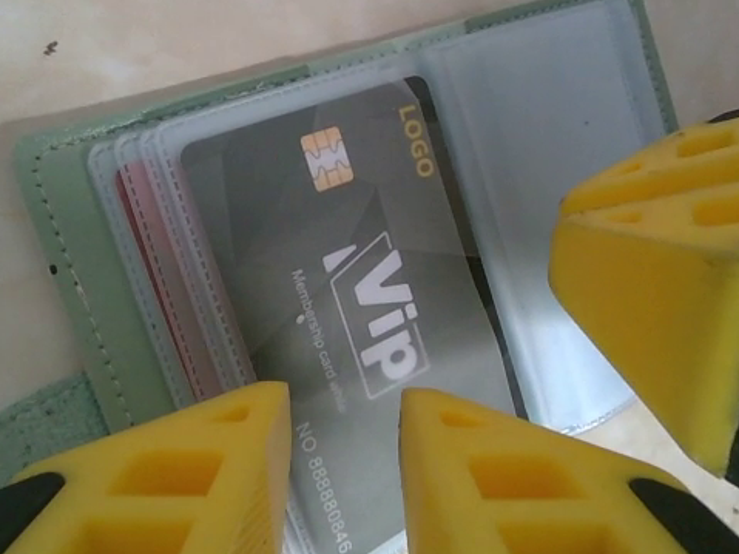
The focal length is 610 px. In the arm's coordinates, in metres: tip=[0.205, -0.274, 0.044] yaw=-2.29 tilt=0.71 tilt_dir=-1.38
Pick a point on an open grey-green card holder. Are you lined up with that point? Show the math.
Open grey-green card holder: at (76, 267)
Spot straight below the gripper: (288, 383)
Offset right in the picture ~ -0.038 m
Offset up in the picture ~ 0.022 m
Picture right, in the arm's axes = (cos(yaw), sin(yaw)) = (cos(-2.29), sin(-2.29)) = (-0.659, -0.752)
Picture up, in the arm's axes = (-sin(yaw), cos(yaw)) = (0.752, -0.659)
Move = offset right * picture right + offset up * picture up = -0.038 * (-0.659, -0.752) + 0.022 * (0.752, -0.659) = (0.042, 0.014) m
Goal = tip + move = (0.205, -0.274) + (0.042, 0.014) = (0.247, -0.260) m
Distance to move = sqrt(0.042**2 + 0.014**2) = 0.044 m
Lined up (within 0.02 m)? 0.044 >= 0.02, so no
